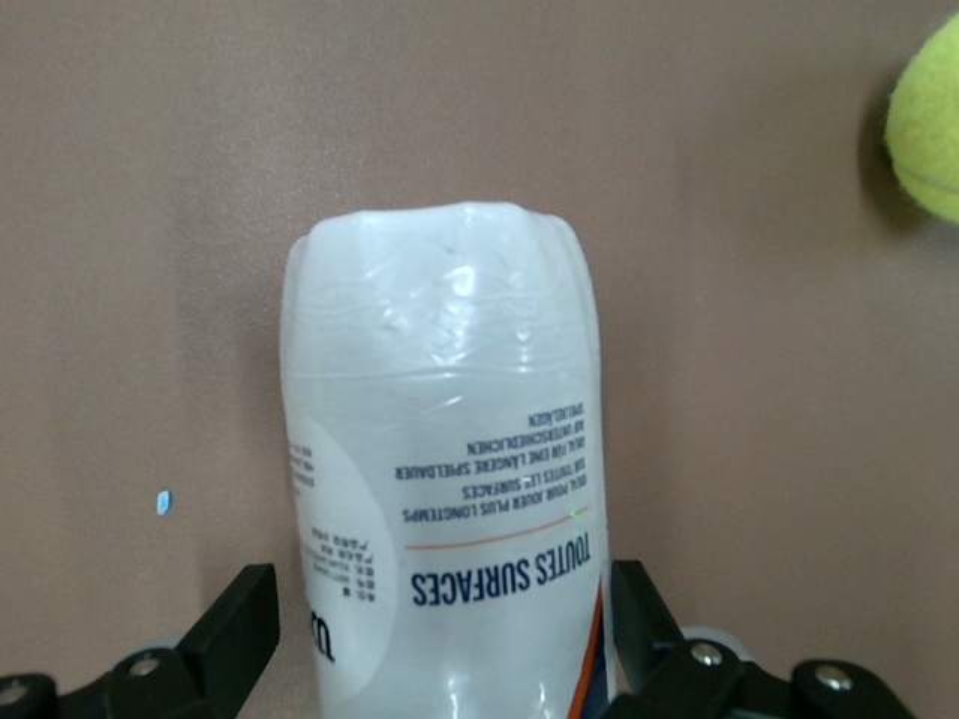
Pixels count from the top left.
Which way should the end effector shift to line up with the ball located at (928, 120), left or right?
Confirmed: right.
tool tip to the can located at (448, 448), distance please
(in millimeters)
Approximately 67 mm.
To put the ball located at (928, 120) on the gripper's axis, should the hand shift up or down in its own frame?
It's up in the gripper's frame.
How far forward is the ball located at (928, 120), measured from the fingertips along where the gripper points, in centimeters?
The ball located at (928, 120): 1.1 cm.
